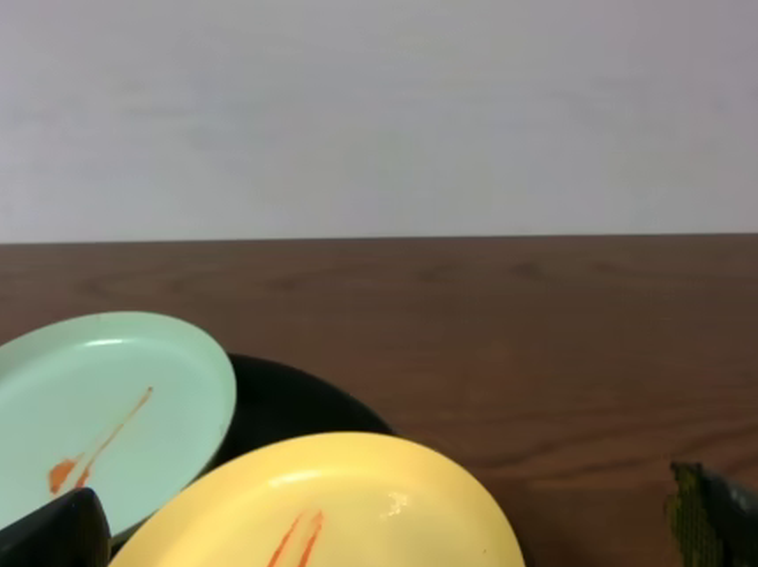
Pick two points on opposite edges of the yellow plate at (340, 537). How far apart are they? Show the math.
Physical size ≈ 17.2 cm
Edges: (136, 534), (513, 534)
Size in pixels = 513 - 136 = 377 px
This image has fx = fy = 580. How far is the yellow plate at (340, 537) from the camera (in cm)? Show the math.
Distance = focal length * physical size / size in pixels = 580 * 17.2 / 377 = 26.5 cm
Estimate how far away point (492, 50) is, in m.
0.53
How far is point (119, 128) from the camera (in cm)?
57.9
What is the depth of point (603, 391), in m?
0.38
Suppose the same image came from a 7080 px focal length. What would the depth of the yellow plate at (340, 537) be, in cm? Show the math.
Distance = focal length * physical size / size in pixels = 7080 * 17.2 / 377 = 323.0 cm
